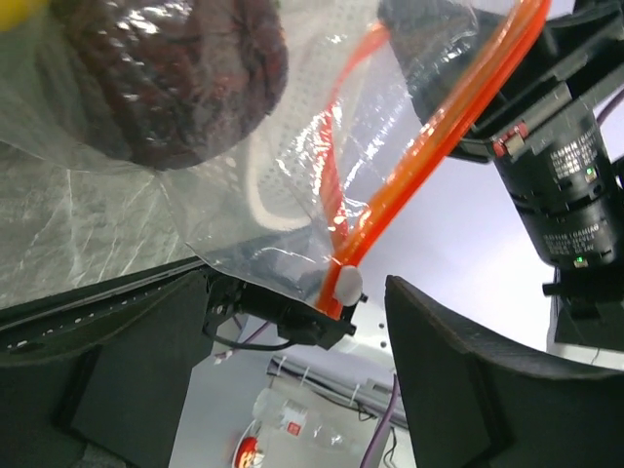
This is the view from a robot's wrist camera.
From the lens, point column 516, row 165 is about 22.2cm away.
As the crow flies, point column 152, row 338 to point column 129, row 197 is 19.6cm.
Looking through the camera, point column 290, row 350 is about 79.3cm away.
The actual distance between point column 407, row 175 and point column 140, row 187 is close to 20.3cm.
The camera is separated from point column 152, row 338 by 9.8cm.
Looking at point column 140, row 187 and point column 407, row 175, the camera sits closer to point column 407, row 175.
